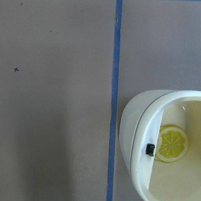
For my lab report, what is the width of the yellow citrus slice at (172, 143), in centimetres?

4.6 cm

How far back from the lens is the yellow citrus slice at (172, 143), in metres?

0.327 m

